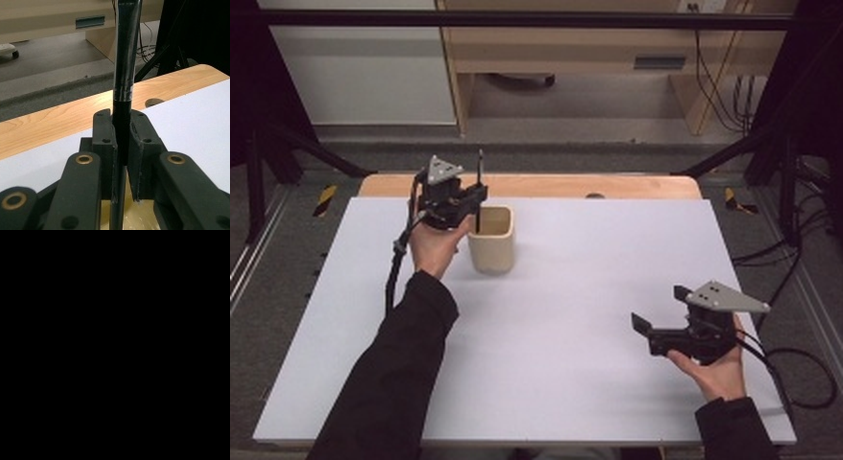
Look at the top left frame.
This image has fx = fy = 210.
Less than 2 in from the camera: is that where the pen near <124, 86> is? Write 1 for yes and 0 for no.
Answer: 0
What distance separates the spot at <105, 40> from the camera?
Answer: 67.6 in
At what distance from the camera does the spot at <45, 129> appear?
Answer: 13.5 in
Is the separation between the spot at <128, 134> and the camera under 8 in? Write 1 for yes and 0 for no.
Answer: 1
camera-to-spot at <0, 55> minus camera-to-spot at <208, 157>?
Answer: 47.2 in
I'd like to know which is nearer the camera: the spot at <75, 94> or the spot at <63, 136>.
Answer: the spot at <63, 136>
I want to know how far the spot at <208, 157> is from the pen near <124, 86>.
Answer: 10.9 in
